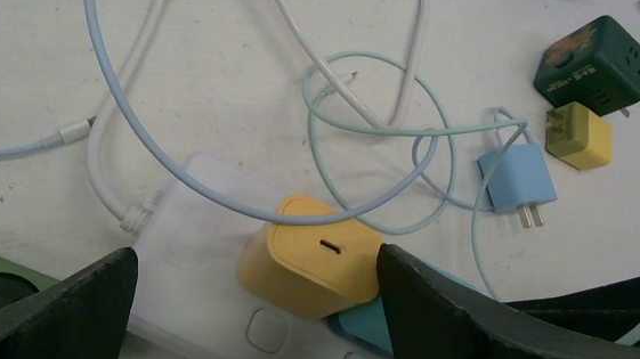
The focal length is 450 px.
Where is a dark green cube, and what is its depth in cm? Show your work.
Pixel: (590, 67)
Opposite edges: (569, 34), (614, 111)
Apparent size = √((614 - 569)² + (111 - 34)²) = 89 px
True size ≈ 7.3 cm
Distance from the camera = focal length × true size / apparent size = 450 × 7.3 / 89 = 36.9 cm
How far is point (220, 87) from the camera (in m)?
0.26
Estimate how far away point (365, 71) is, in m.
0.31
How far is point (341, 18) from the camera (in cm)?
31.2
